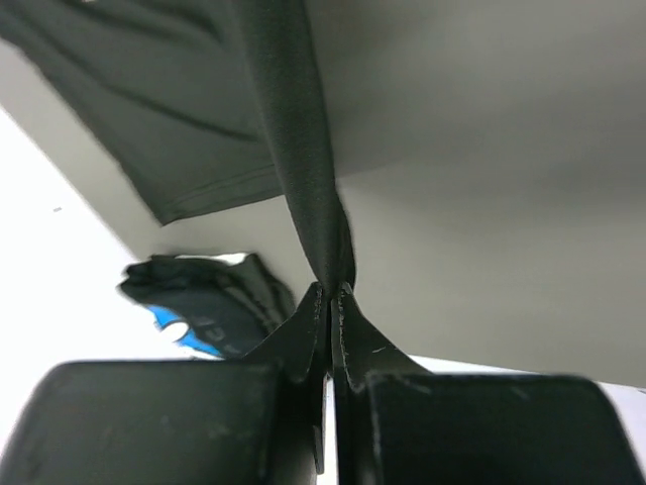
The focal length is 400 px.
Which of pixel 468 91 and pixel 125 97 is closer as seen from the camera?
pixel 468 91

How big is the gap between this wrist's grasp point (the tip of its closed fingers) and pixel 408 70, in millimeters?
152

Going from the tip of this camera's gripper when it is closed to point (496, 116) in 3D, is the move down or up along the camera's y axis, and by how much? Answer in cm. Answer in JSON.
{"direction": "up", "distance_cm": 9.1}

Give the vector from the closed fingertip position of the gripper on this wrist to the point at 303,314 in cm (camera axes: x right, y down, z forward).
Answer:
(-0.8, 0.1, -3.9)

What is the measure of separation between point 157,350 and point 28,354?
0.610 feet

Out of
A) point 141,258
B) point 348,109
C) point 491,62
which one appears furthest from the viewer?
point 141,258

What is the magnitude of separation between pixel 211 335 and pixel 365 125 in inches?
14.30

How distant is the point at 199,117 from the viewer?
0.339m

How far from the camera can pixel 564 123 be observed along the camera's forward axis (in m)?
0.209

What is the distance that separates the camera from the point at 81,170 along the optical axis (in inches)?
21.03

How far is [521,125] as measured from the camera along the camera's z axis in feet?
0.723

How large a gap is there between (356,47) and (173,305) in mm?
365

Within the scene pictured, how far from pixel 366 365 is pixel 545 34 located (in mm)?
193

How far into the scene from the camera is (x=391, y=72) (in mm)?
236

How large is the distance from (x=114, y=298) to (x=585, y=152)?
654mm

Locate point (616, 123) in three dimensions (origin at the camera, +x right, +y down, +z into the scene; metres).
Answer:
(0.146, -0.060, 0.197)

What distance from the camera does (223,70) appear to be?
0.966 feet

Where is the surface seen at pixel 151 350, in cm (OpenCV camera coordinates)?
(-30.2, 18.3, 67.2)

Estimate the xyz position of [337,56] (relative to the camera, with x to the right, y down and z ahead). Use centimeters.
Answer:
(0.6, -11.7, 24.5)

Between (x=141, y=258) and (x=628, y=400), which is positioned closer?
(x=628, y=400)

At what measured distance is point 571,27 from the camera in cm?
18.1

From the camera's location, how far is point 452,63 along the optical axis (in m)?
0.216

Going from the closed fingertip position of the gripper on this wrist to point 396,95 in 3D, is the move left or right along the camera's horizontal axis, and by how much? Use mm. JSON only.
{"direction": "right", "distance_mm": 41}

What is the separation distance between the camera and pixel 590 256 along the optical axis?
0.252 m

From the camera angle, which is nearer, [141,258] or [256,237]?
[256,237]

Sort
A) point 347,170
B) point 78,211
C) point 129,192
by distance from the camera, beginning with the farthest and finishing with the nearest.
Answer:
point 78,211
point 129,192
point 347,170

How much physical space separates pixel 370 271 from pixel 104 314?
472 mm
